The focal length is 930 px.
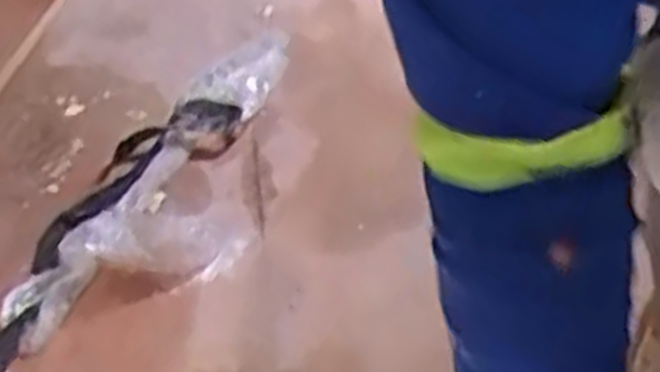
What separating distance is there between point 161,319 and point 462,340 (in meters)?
0.397

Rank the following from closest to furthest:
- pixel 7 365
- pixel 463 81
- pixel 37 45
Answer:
pixel 463 81 → pixel 7 365 → pixel 37 45

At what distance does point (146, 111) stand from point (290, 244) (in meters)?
0.268

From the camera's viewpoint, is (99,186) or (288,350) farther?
(99,186)

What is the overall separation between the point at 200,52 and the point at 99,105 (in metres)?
0.143

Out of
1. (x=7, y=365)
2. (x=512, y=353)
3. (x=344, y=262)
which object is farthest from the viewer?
(x=344, y=262)

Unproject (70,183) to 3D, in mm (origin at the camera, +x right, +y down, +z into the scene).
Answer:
(-253, -2, 906)

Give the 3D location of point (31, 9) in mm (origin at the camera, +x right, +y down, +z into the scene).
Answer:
(-356, -210, 1112)

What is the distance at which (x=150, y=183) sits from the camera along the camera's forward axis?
2.910ft

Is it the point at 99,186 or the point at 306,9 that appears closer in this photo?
the point at 99,186

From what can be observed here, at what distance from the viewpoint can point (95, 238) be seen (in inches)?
30.21

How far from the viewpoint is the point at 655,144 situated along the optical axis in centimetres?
42.4

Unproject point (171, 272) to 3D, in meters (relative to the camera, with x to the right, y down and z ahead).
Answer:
(-0.138, 0.075, 0.804)

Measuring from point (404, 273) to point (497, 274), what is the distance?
0.359 m

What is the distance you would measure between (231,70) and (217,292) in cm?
30.7

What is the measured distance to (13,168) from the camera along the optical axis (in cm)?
93.7

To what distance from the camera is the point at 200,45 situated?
1.090 metres

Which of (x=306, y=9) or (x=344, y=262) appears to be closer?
(x=344, y=262)

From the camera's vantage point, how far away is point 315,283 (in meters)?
0.787

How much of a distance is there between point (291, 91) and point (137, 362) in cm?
36.6

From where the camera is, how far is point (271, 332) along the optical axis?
751 millimetres

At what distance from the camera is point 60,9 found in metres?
1.172

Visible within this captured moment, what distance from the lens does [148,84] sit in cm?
101.0
